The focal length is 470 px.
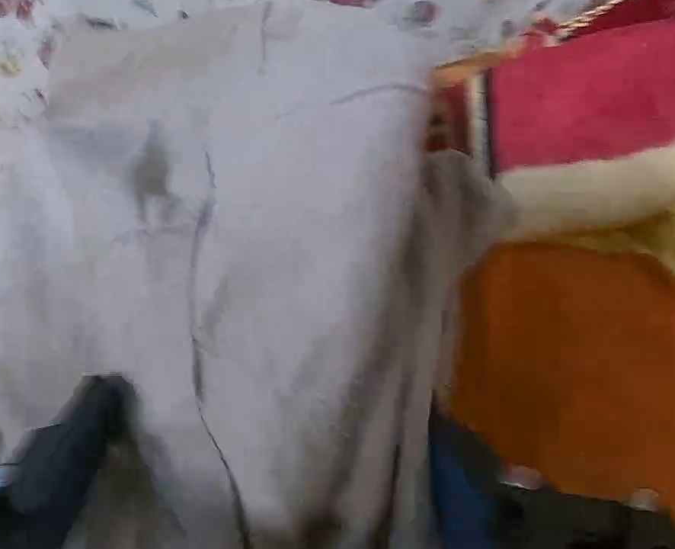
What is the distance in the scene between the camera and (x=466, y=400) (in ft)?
0.46

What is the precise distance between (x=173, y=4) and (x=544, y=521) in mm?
288

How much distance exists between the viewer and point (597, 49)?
0.530 ft

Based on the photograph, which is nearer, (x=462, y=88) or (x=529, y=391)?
(x=529, y=391)

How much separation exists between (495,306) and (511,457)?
0.174 feet

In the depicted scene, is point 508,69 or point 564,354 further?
point 508,69

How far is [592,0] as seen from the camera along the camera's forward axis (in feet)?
0.65

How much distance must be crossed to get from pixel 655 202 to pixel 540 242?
5.0 cm

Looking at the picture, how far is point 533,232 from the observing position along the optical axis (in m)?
0.17

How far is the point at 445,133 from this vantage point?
196 mm

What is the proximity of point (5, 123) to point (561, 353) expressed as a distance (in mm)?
383

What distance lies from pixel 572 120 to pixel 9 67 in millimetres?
361

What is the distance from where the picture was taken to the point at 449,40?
23.0 centimetres

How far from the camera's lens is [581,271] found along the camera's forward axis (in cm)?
15.4

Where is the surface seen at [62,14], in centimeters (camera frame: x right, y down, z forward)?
(-17.7, -17.7, 24.0)

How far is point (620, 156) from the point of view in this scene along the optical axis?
15.1cm

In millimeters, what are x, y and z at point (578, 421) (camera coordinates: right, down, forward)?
(75, 44, 125)

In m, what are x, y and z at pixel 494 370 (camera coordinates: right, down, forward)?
(0.051, 0.030, 0.143)

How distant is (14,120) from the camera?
280mm

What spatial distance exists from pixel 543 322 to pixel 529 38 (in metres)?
0.14
